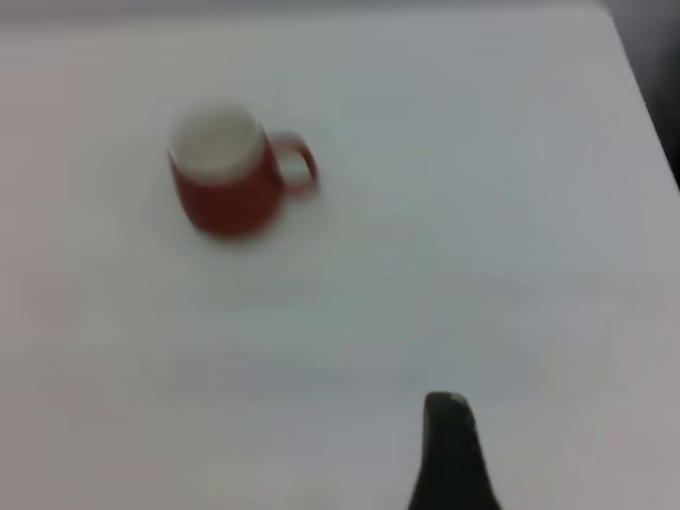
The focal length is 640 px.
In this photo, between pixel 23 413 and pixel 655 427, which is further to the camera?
pixel 23 413

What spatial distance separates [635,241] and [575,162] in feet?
0.31

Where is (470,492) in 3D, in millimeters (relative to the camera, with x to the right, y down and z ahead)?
(19, 32, 91)

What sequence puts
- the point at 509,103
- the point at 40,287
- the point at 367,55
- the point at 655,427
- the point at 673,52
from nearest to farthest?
the point at 655,427, the point at 40,287, the point at 509,103, the point at 367,55, the point at 673,52

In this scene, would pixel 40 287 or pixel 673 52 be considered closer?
pixel 40 287

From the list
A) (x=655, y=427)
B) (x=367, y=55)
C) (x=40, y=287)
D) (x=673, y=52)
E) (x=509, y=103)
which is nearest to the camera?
(x=655, y=427)

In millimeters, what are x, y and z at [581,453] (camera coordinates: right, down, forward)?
(169, 132, 446)

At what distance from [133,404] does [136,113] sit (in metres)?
0.32

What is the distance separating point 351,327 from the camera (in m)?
0.52

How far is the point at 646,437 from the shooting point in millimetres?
448

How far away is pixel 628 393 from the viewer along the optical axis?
46.6cm

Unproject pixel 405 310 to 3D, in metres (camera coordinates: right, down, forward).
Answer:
(0.057, 0.041, 0.519)

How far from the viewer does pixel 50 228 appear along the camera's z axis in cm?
59.5

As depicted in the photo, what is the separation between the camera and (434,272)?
1.759 feet

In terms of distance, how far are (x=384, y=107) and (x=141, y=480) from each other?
0.40 meters

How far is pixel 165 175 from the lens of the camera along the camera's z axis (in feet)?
2.03

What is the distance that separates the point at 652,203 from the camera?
553 mm

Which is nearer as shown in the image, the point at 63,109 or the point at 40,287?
the point at 40,287

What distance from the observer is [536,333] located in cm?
49.8

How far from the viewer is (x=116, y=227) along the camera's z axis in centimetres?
59.0

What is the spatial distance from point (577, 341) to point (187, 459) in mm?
302

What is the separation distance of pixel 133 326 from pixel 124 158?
0.614 ft

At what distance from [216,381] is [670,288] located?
361 millimetres
